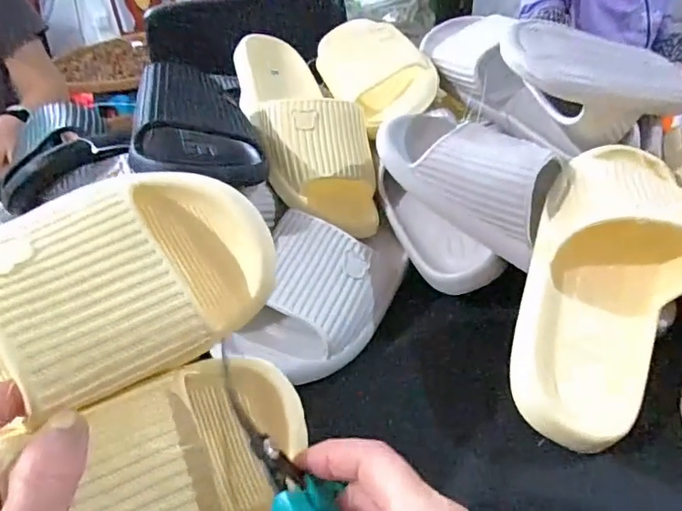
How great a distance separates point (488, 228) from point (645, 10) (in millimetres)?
1068

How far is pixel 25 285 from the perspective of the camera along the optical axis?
0.22 m

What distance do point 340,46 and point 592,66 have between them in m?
0.27

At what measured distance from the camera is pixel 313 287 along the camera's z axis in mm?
415

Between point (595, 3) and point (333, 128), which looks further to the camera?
point (595, 3)

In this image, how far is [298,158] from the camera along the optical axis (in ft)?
1.56

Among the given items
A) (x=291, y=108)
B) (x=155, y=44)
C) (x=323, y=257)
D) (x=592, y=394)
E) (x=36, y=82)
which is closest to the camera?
(x=592, y=394)

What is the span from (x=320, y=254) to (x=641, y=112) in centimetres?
32.1

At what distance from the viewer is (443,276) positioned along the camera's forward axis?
0.45 m

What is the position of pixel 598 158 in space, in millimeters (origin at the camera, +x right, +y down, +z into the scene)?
(209, -79, 423)

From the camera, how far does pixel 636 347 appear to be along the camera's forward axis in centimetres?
35.2

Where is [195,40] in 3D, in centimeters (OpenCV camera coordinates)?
(-34.6, -51.2, 124.2)

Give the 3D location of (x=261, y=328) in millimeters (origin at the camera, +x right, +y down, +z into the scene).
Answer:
(-66, 60, 431)

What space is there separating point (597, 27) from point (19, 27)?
4.019 ft

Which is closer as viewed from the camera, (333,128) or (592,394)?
(592,394)

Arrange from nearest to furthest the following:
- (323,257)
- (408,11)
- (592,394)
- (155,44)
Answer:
1. (592,394)
2. (323,257)
3. (155,44)
4. (408,11)

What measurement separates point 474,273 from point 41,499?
339 mm

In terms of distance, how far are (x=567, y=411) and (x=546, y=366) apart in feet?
0.10

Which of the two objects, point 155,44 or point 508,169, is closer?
point 508,169

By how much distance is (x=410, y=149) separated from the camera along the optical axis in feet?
1.50

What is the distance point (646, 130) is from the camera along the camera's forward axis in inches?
19.79

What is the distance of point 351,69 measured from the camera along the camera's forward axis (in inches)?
21.71

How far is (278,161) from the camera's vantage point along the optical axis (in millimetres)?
483
